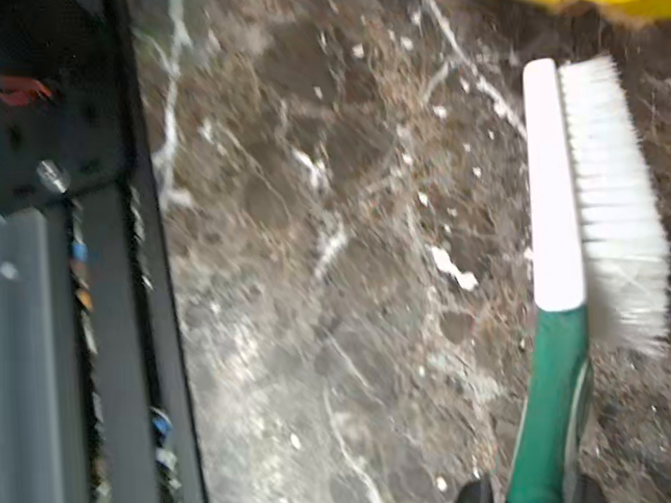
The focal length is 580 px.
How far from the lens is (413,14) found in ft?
1.216

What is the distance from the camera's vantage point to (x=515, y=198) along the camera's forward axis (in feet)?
1.011

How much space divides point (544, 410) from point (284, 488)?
0.223 m

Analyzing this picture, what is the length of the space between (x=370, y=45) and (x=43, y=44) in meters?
0.180

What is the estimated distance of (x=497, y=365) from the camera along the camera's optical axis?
0.930 ft

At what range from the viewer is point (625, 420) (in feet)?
0.844

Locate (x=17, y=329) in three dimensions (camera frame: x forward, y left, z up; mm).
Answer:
(363, 149, -33)

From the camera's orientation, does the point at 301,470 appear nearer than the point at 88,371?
Yes

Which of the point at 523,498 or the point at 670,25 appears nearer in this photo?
the point at 523,498

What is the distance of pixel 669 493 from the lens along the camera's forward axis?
0.795 feet

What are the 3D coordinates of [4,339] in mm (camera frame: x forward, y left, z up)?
(363, 154, -37)

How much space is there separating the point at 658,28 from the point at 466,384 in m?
0.238

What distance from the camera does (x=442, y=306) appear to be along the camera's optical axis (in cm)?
30.1

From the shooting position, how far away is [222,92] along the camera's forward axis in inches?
15.26

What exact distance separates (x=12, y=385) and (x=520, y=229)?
259 mm

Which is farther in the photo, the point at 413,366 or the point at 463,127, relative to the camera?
the point at 463,127

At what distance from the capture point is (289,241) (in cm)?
33.9

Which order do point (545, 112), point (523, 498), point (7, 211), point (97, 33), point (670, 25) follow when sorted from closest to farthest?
1. point (523, 498)
2. point (545, 112)
3. point (670, 25)
4. point (7, 211)
5. point (97, 33)

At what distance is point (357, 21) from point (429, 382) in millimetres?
222

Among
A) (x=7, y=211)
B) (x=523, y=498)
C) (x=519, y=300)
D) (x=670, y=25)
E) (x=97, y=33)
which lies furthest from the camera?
(x=97, y=33)

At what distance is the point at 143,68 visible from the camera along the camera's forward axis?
410 mm

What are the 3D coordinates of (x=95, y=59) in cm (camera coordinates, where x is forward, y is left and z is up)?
(40.9, 13.9, 11.3)

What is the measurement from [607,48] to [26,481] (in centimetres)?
36.5
